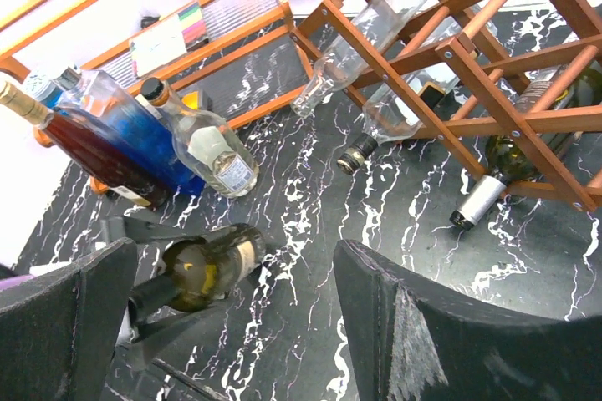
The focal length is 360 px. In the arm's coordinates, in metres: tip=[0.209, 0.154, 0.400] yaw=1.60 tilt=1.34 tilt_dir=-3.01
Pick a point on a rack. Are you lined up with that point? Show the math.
Rack: pixel (583, 119)
Going straight down, the gripper lands at: (366, 333)
Error right in the picture ≈ 0.219 m
Error up in the picture ≈ 0.138 m
Picture right, in the arm's axes = (cos(yaw), sin(yaw)) = (cos(1.60), sin(1.60)) = (-0.029, 1.000)
Picture up, in the arm's axes = (-sin(yaw), cos(yaw)) = (-1.000, -0.029)
Move = error right · picture right + error up · picture up = 0.219 · (-0.029, 1.000) + 0.138 · (-1.000, -0.029) = (-0.144, 0.215) m
New position = tip + move = (0.209, 0.154) + (-0.144, 0.215) = (0.065, 0.369) m
Length of the move = √((-0.144)² + 0.215²) = 0.259 m
Lined up (within 0.02 m)? 0.259 ≥ 0.02, so no
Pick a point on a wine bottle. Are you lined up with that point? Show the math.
Wine bottle: pixel (211, 150)
Going straight down, the gripper lands at: (366, 333)
Error right in the picture ≈ -0.165 m
Error up in the picture ≈ 0.246 m
Picture right, in the arm's axes = (cos(yaw), sin(yaw)) = (cos(1.60), sin(1.60)) = (-0.029, 1.000)
Picture up, in the arm's axes = (-sin(yaw), cos(yaw)) = (-1.000, -0.029)
Move = error right · picture right + error up · picture up = -0.165 · (-0.029, 1.000) + 0.246 · (-1.000, -0.029) = (-0.241, -0.172) m
New position = tip + move = (0.209, 0.154) + (-0.241, -0.172) = (-0.032, -0.018) m
Length of the move = √((-0.241)² + (-0.172)²) = 0.296 m
Lined up (within 0.02 m)? 0.296 ≥ 0.02, so no
